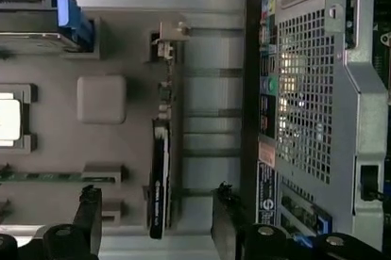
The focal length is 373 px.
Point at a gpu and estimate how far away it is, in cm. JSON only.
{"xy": [160, 140], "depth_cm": 28.5}
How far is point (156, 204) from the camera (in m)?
0.29
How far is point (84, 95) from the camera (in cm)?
21.8
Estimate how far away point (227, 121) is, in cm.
36.8
